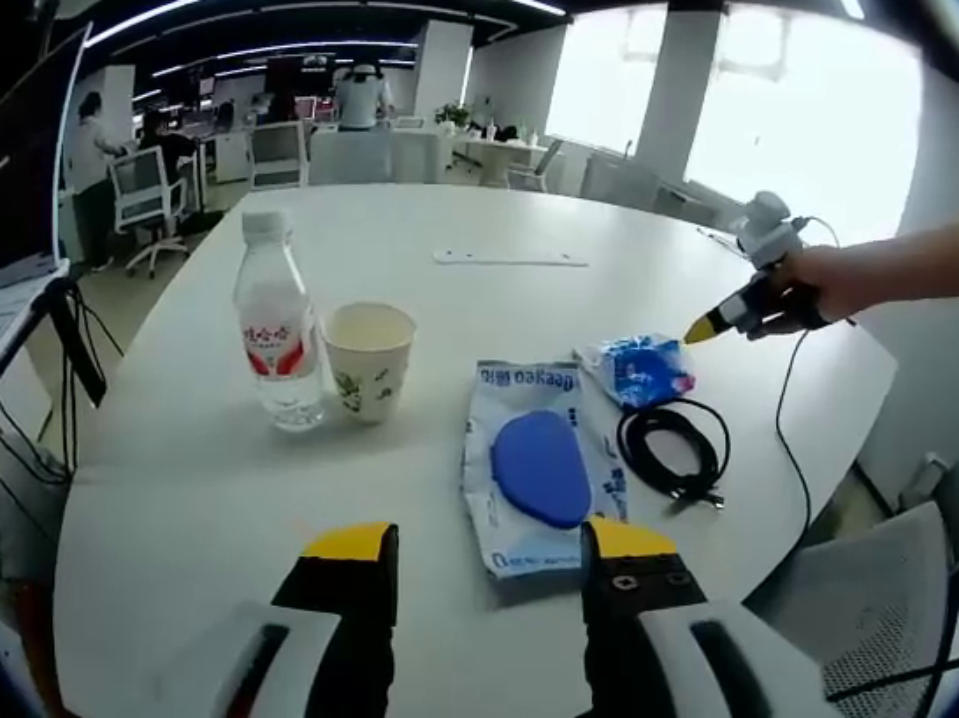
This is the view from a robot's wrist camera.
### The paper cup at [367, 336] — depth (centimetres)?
28.9 cm or so.

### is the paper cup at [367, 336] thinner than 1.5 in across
No.

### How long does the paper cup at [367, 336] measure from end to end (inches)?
It comes to about 3.6 in.

